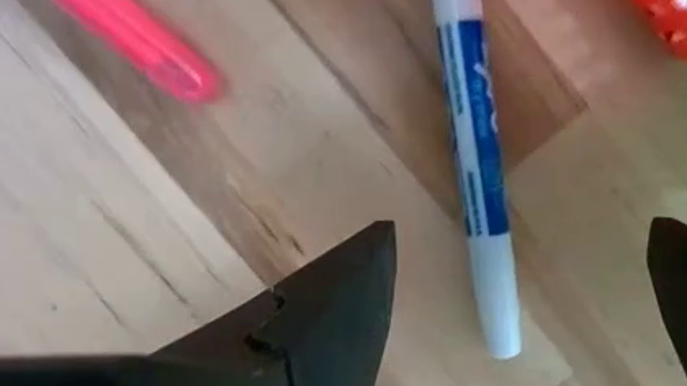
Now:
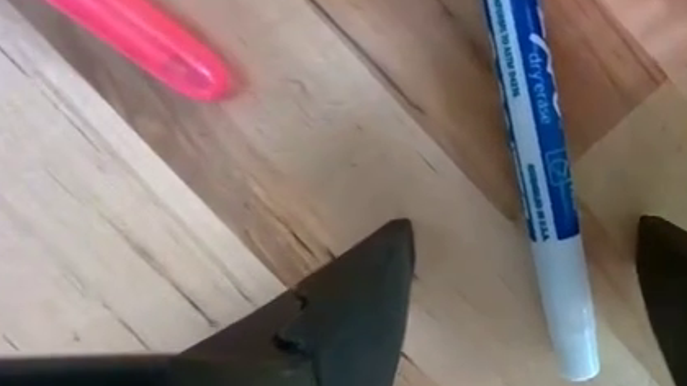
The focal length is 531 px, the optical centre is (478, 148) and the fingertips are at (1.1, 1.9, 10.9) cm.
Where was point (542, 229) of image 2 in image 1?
[476, 226]
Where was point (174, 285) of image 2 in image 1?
[149, 264]
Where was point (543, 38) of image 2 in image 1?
[485, 67]
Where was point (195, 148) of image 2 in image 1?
[180, 142]
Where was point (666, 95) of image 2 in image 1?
[587, 121]
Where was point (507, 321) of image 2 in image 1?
[446, 307]
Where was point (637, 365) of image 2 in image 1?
[551, 350]
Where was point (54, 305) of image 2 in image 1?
[38, 279]
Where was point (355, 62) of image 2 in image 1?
[328, 78]
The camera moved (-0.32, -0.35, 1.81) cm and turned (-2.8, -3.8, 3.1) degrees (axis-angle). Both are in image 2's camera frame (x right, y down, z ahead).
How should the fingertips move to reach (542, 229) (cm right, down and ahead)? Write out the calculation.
In image 1: (476, 226)
Lens distortion: small
Without the rotation = (476, 226) rotated by (2.8, 3.8, -3.1) degrees = (515, 199)
Parallax in y = 199 - 229 = -30 px
Pixels from centre = 199 - 148 = 51 px
Depth = (focal length × move down - pixels from centre × move ahead) / parallax = (531 × (-0.35) - 51 × 1.81) / (-30) = (-185.85 - 92.31) / (-30) = -278.16 / (-30) = 9.3 cm
Right of the camera = (x - centre x) × depth / focal length = (542 - 478) × 9.3 / 531 = 1.1 cm
Down from the camera = (y - centre y) × depth / focal length = (229 - 148) × 9.3 / 531 = 1.4 cm
From the fingertips = (right, down, depth) - fingertips = (1.1, 1.4, 9.3) - (1.1, 1.9, 10.9) = (0.0, -0.5, -1.6) cm
Would the fingertips close on that exact spot? yes
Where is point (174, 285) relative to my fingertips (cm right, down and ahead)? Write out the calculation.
In image 1: (149, 264)
Lens distortion: small
Without the rotation = (149, 264) rotated by (2.8, 3.8, -3.1) degrees = (204, 249)
Parallax in y = 249 - 285 = -36 px
Pixels from centre = 249 - 148 = 101 px
Depth = (focal length × move down - pixels from centre × move ahead) / parallax = (531 × (-0.35) - 101 × 1.81) / (-36) = (-185.85 - 182.81) / (-36) = -368.66 / (-36) = 10.2 cm
Right of the camera = (x - centre x) × depth / focal length = (174 - 478) × 10.2 / 531 = -5.8 cm
Down from the camera = (y - centre y) × depth / focal length = (285 - 148) × 10.2 / 531 = 2.6 cm
From the fingertips = (right, down, depth) - fingertips = (-5.8, 2.6, 10.2) - (1.1, 1.9, 10.9) = (-6.9, 0.7, -0.7) cm
Would the fingertips close on that exact spot? no
